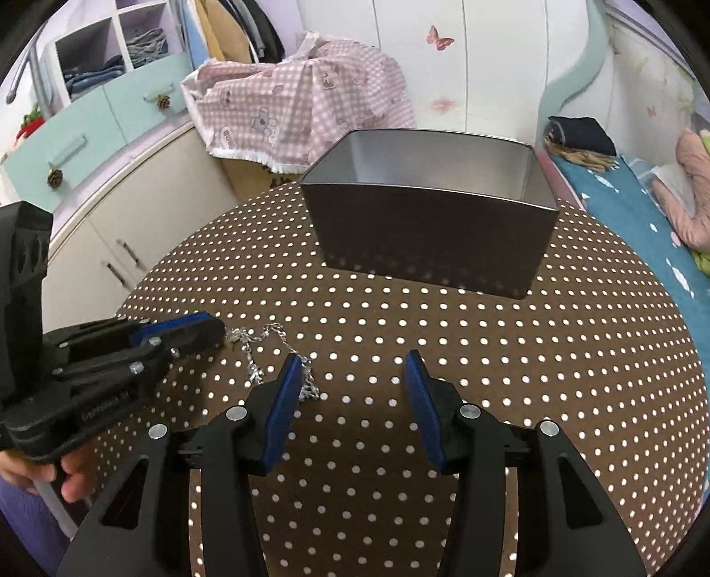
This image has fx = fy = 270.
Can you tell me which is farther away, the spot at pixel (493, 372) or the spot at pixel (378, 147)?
spot at pixel (378, 147)
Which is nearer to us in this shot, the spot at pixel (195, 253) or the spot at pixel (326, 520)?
spot at pixel (326, 520)
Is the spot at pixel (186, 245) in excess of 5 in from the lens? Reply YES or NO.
YES
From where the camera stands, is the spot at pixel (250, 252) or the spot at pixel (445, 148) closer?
spot at pixel (445, 148)
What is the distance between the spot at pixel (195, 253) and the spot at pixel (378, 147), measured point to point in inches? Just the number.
7.8
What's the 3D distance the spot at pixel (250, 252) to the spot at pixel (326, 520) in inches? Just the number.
8.1
